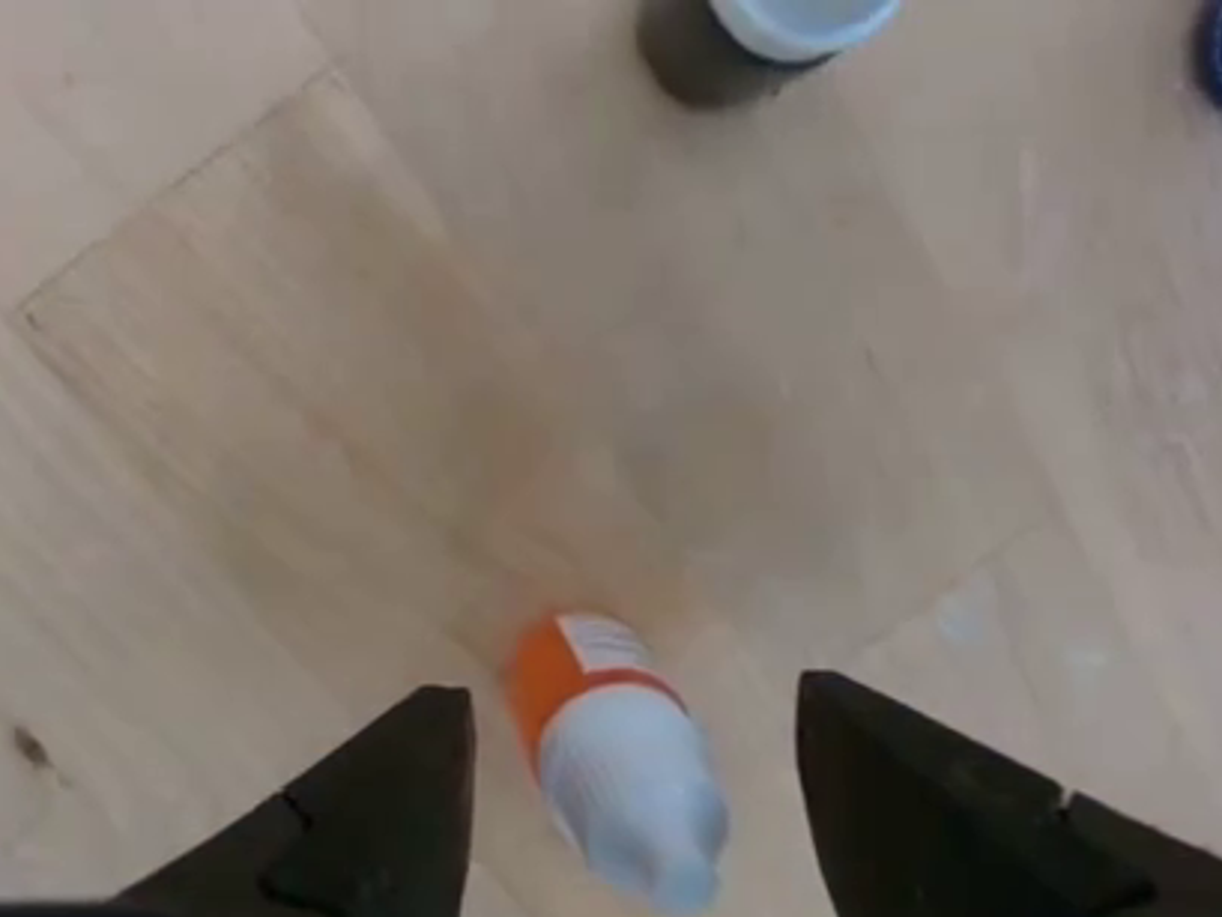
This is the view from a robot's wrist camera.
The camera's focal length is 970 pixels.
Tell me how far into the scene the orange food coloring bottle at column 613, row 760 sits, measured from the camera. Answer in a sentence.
The range from the camera to the orange food coloring bottle at column 613, row 760 is 0.094 m.
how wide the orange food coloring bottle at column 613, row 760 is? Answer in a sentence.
The true width of the orange food coloring bottle at column 613, row 760 is 0.017 m.
